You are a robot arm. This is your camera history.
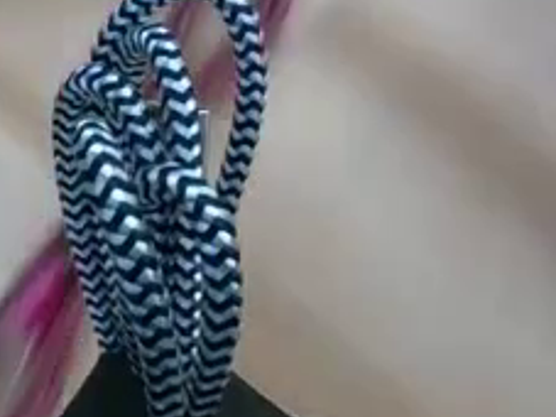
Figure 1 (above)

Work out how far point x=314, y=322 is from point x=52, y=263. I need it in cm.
Approximately 6.9 centimeters.
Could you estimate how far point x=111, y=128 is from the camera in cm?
Point x=111, y=128 sits about 9.5 centimeters away.
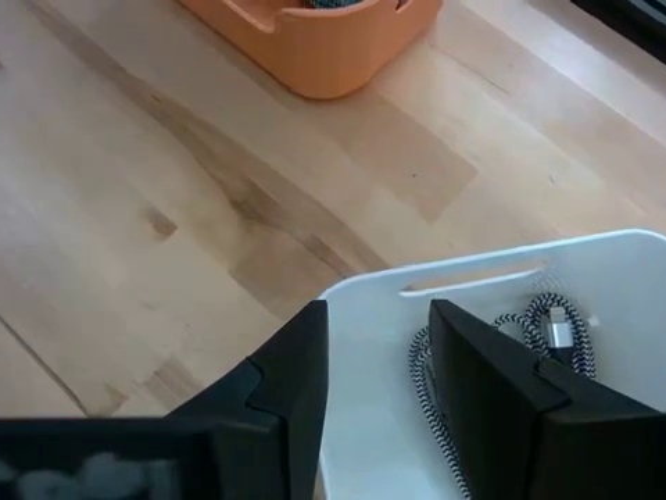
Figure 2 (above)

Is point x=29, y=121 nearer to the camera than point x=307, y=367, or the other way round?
It looks like point x=307, y=367 is nearer.
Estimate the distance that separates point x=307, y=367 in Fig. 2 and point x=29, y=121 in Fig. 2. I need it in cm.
Looks like 25.1 centimeters.
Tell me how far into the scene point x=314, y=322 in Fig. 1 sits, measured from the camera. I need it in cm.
The depth is 20.5 centimeters.
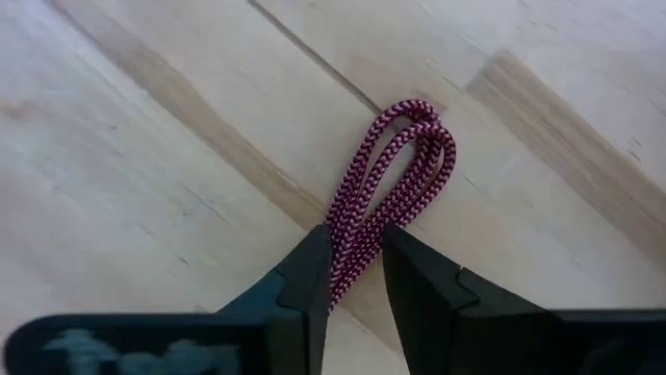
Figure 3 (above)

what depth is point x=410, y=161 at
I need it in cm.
Somewhere near 10.3 centimeters.
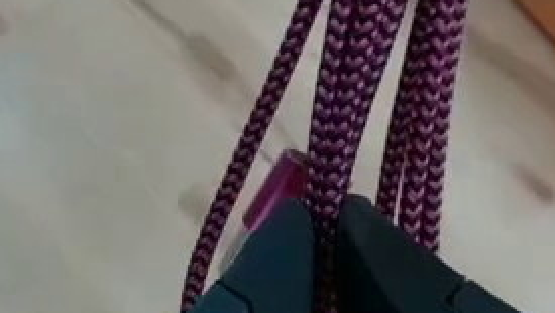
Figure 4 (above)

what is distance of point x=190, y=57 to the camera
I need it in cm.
The camera is 32.2 centimeters from point x=190, y=57.
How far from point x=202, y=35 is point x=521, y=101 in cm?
Looks like 16.0 centimeters.
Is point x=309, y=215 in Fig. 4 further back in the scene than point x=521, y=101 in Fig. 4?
No
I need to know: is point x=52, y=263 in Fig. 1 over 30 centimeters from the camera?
No
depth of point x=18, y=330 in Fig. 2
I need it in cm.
21.2 centimeters, roughly.
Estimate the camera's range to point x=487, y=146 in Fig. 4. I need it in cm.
Estimated at 30.6 centimeters.
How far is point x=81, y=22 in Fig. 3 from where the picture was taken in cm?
Looks like 10.2 centimeters.
